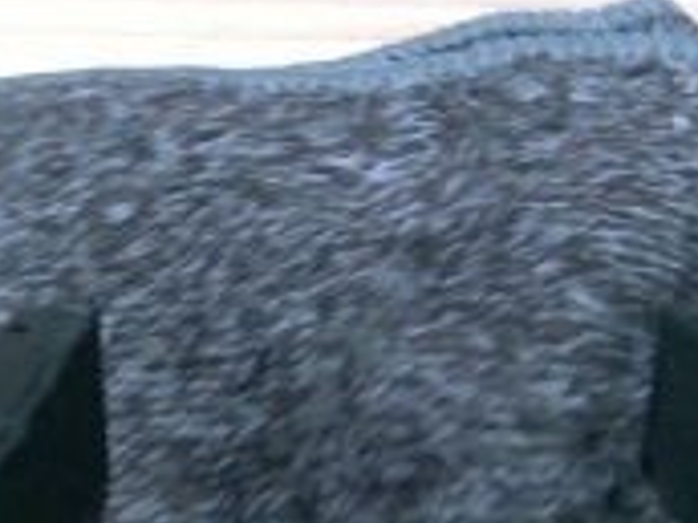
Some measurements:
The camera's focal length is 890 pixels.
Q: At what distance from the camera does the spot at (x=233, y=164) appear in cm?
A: 14.6 cm.
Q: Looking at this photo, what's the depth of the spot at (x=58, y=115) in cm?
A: 15.3 cm.
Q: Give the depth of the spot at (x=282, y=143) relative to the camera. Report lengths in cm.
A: 14.8 cm.
